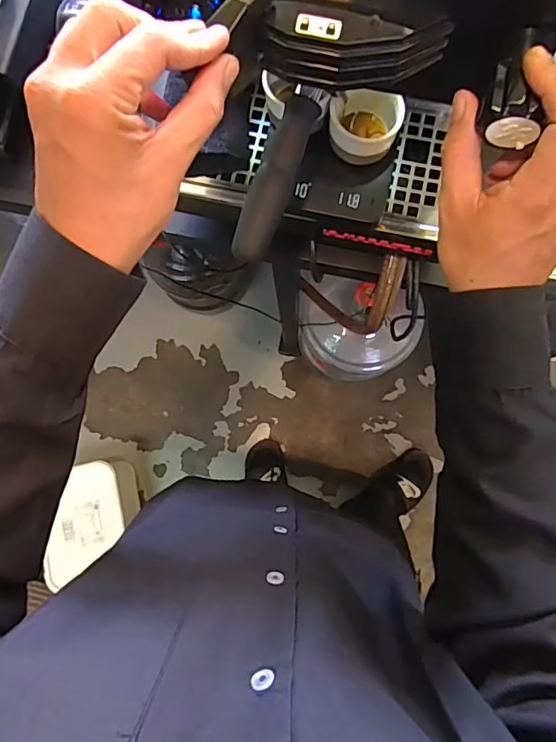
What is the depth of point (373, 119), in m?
0.446
